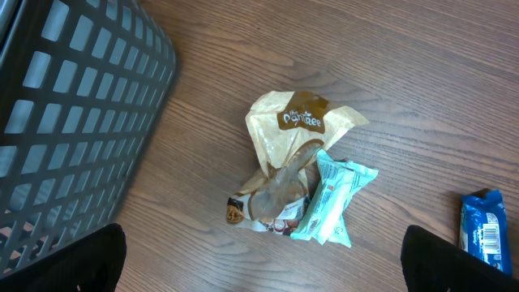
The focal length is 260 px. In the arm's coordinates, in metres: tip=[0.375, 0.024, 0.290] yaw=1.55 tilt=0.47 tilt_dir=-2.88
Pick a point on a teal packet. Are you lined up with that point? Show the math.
Teal packet: at (345, 175)
Where the gripper would land: (284, 175)
Error right in the image ≈ 0.075 m
Error up in the image ≈ -0.002 m
Image right, in the arm's axes = (cos(yaw), sin(yaw)) = (cos(1.55), sin(1.55)) = (0.021, 1.000)
Image up, in the arm's axes = (-sin(yaw), cos(yaw)) = (-1.000, 0.021)
Move = error right × image right + error up × image up = 0.075 × (0.021, 1.000) + (-0.002) × (-1.000, 0.021) = (0.004, 0.075) m
New position = tip + move = (0.375, 0.024) + (0.004, 0.075) = (0.379, 0.099) m
Distance to move = √(0.004² + 0.075²) = 0.075 m
Lined up (within 0.02 m)? 0.075 ≥ 0.02, so no
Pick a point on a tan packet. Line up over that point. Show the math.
Tan packet: at (298, 124)
Where the gripper would land: (284, 175)
Error right in the image ≈ 0.015 m
Error up in the image ≈ 0.059 m
Image right, in the arm's axes = (cos(yaw), sin(yaw)) = (cos(1.55), sin(1.55)) = (0.021, 1.000)
Image up, in the arm's axes = (-sin(yaw), cos(yaw)) = (-1.000, 0.021)
Move = error right × image right + error up × image up = 0.015 × (0.021, 1.000) + 0.059 × (-1.000, 0.021) = (-0.059, 0.016) m
New position = tip + move = (0.375, 0.024) + (-0.059, 0.016) = (0.316, 0.040) m
Distance to move = √((-0.059)² + 0.016²) = 0.061 m
Lined up before moving (within 0.02 m)? 0.061 ≥ 0.02, so no
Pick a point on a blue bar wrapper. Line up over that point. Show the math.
Blue bar wrapper: at (483, 238)
Where the gripper would land: (284, 175)
Error right in the image ≈ 0.245 m
Error up in the image ≈ -0.076 m
Image right, in the arm's axes = (cos(yaw), sin(yaw)) = (cos(1.55), sin(1.55)) = (0.021, 1.000)
Image up, in the arm's axes = (-sin(yaw), cos(yaw)) = (-1.000, 0.021)
Move = error right × image right + error up × image up = 0.245 × (0.021, 1.000) + (-0.076) × (-1.000, 0.021) = (0.081, 0.243) m
New position = tip + move = (0.375, 0.024) + (0.081, 0.243) = (0.456, 0.267) m
Distance to move = √(0.081² + 0.243²) = 0.256 m
Lined up before moving (within 0.02 m)? 0.256 ≥ 0.02, so no
